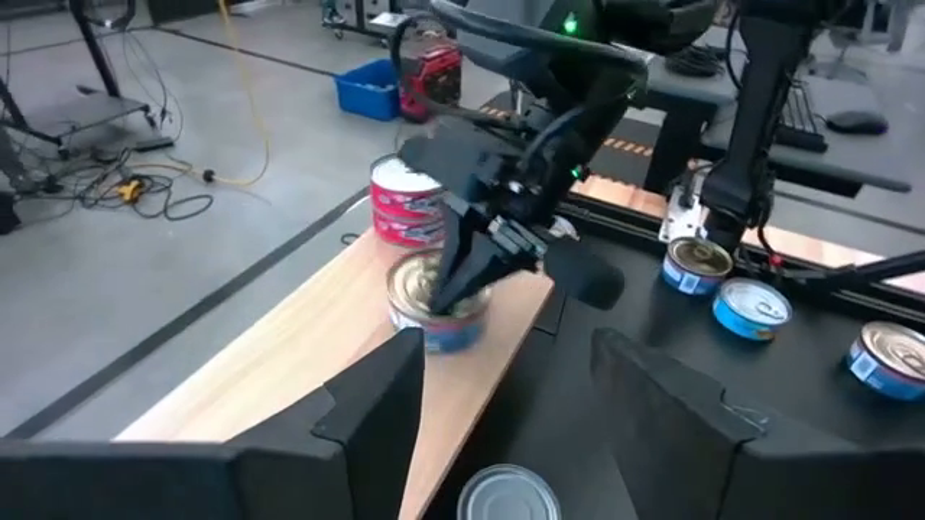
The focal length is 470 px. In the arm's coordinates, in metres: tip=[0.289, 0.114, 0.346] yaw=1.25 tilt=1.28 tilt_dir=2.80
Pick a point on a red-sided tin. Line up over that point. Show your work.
Red-sided tin: pixel (406, 194)
Where the gripper would land: below the image
Offset right in the image ≈ -0.058 m
Offset up in the image ≈ 0.312 m
Image right, in the arm's axes = (cos(yaw), sin(yaw)) = (cos(1.25), sin(1.25)) = (0.315, 0.949)
Image up, in the arm's axes = (-sin(yaw), cos(yaw)) = (-0.949, 0.315)
Move = offset right × image right + offset up × image up = -0.058 × (0.315, 0.949) + 0.312 × (-0.949, 0.315) = (-0.314, 0.043) m
Goal = tip + move = (0.289, 0.114) + (-0.314, 0.043) = (-0.025, 0.157) m
Distance to move = √((-0.314)² + 0.043²) = 0.317 m
Lined up already (within 0.02 m)? 0.317 ≥ 0.02, so no
